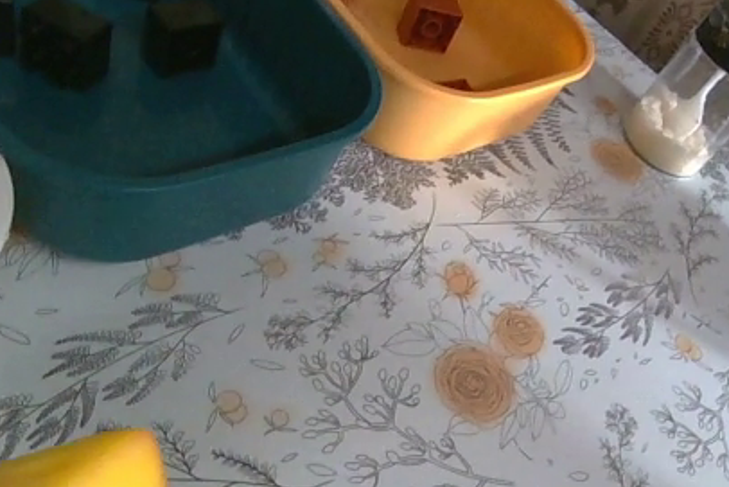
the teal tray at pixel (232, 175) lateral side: Left.
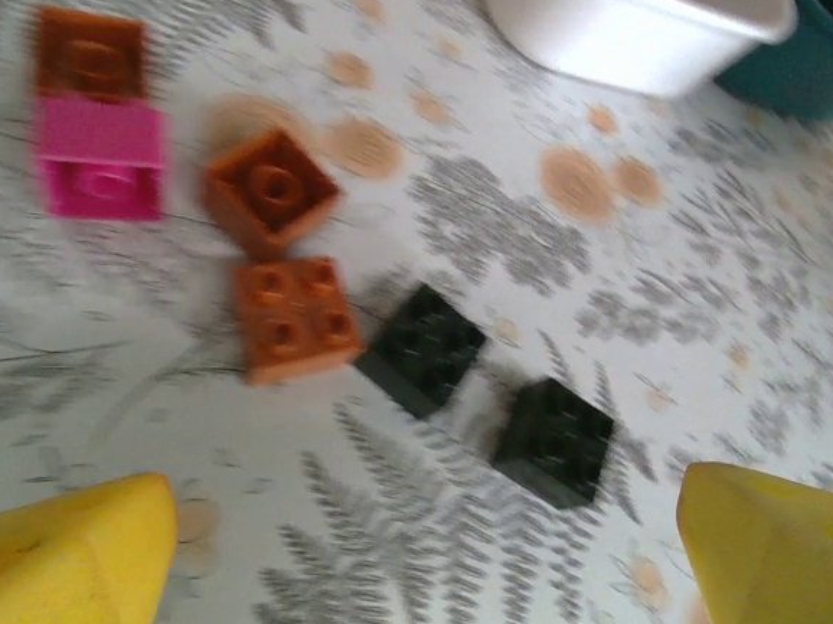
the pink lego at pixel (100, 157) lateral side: Left.
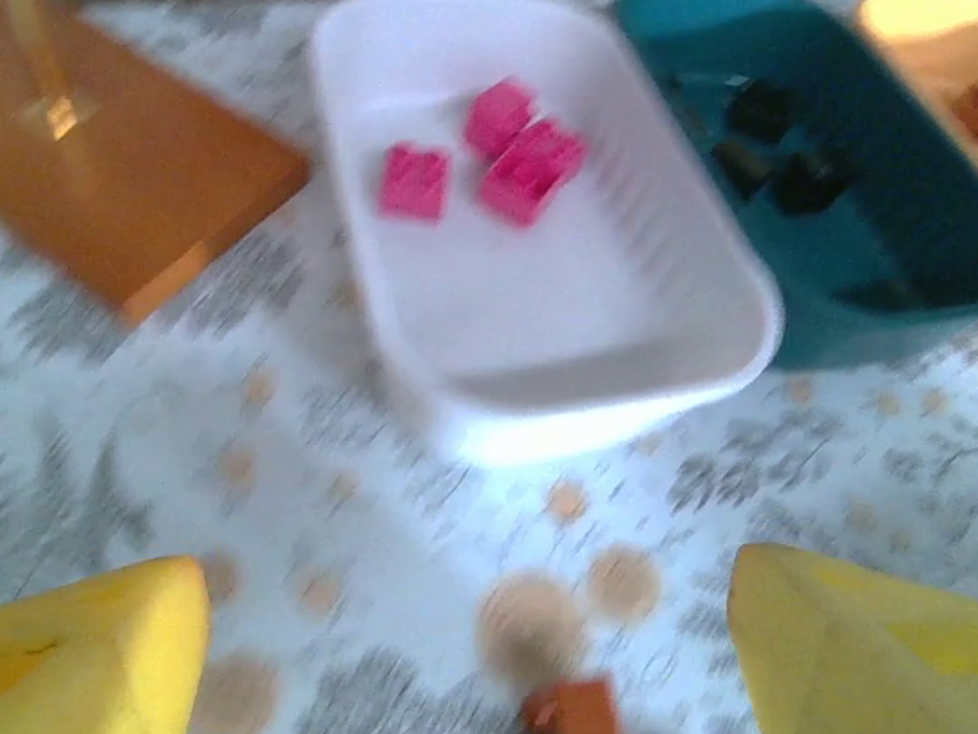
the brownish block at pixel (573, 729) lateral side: Right.
